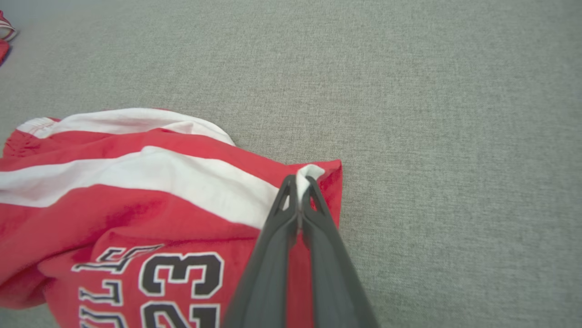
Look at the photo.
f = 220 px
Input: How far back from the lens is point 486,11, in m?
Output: It's 0.180 m away.
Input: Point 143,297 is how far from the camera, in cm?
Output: Roughly 8.4 cm.
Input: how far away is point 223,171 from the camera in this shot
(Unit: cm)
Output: Roughly 11.1 cm.
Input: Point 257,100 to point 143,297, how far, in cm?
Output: Around 13.9 cm.
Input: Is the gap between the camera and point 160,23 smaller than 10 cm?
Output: No.
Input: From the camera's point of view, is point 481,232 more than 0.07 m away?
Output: Yes.
